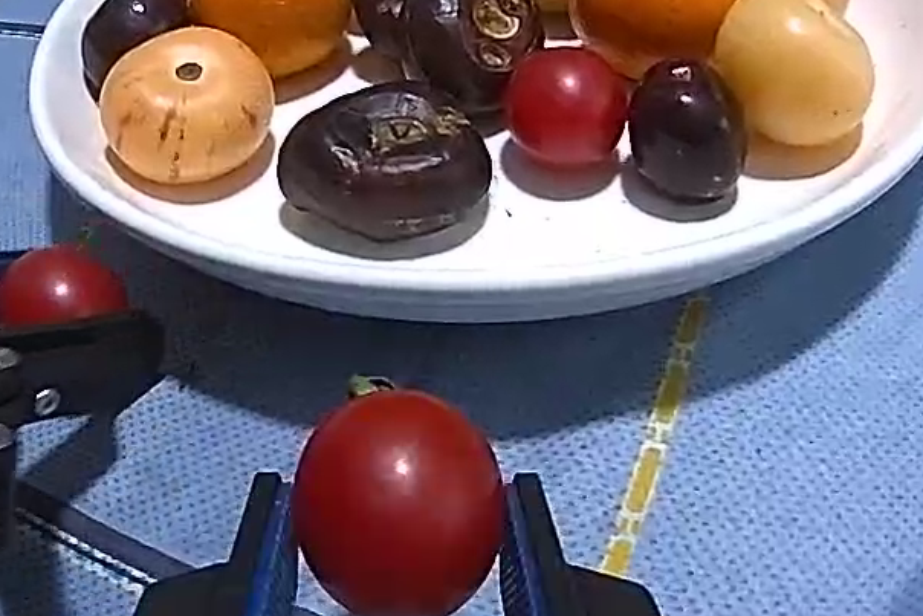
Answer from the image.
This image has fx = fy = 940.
Is `depth(the cherry tomato at pixel x=398, y=489) - depth(the chestnut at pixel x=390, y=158)` positive or negative? negative
In top-left-origin pixel coordinates, would checking whether the y of the chestnut exceeds the y of the cherry tomato at pixel x=398, y=489 return true? no
Dragging both straight at the camera, does the cherry tomato at pixel x=398, y=489 reach it before the chestnut? yes
A scan reads the image's pixels row by row starting from the top. Which does it reach first, the cherry tomato at pixel x=398, y=489 or the chestnut? the chestnut
